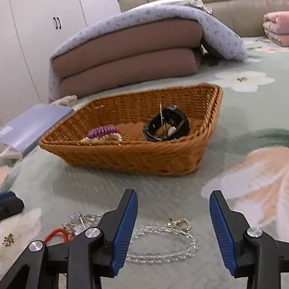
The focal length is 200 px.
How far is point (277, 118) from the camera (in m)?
0.31
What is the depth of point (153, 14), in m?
0.59
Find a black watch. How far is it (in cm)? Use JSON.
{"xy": [167, 124], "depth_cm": 31.5}
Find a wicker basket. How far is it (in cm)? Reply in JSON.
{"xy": [142, 160], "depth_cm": 22.8}
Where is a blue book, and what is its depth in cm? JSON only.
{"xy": [35, 123], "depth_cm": 51.2}
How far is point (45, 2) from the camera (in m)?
1.17
